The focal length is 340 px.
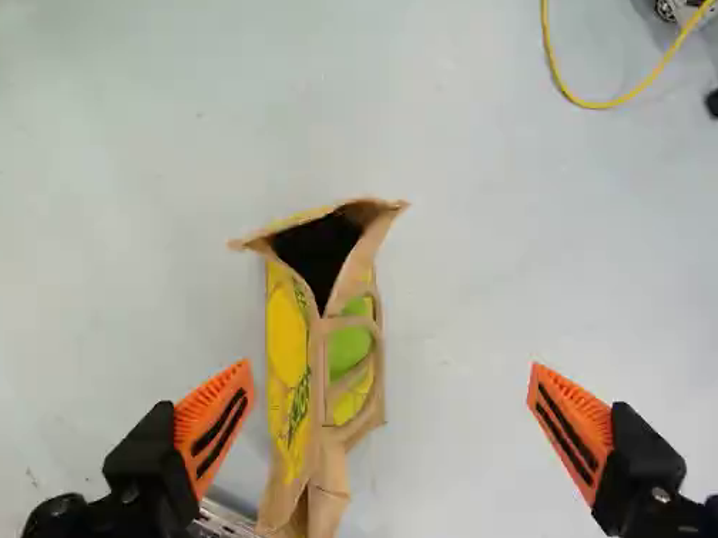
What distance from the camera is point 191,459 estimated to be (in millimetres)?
122

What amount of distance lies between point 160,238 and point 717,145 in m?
1.256

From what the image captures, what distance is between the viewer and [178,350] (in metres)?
0.701

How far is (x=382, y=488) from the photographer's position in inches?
26.95

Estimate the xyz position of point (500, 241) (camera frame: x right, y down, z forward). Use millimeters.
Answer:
(307, -59, 720)

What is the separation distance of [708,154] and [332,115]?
34.35 inches

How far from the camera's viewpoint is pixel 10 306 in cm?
70.0

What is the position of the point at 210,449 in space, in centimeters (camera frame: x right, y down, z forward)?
(-5.9, 7.2, 13.4)

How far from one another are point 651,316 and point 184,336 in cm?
101.7

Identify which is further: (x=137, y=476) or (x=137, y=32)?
(x=137, y=32)

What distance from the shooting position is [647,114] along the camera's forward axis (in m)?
0.739

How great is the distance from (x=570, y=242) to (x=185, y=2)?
93.8 cm

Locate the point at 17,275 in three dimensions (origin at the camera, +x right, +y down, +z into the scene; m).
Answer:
(-0.655, 0.015, 0.706)

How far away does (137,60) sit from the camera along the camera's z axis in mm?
740

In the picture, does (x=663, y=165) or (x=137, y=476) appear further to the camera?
(x=663, y=165)

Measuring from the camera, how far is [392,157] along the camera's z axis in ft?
2.399

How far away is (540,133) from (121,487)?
86.6 centimetres

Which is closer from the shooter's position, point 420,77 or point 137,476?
point 137,476

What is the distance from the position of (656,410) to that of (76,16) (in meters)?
1.494

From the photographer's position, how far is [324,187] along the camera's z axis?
2.383 feet

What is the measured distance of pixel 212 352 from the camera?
70.1 centimetres
